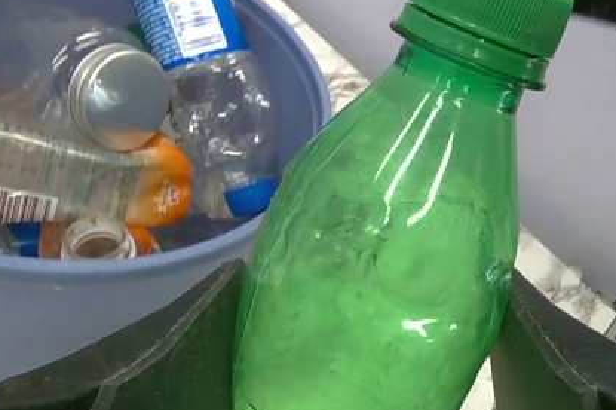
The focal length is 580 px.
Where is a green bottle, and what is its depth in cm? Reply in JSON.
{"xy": [374, 302], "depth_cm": 10.6}
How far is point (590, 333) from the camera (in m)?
0.10
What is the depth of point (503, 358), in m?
0.12
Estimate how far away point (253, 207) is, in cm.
34.3
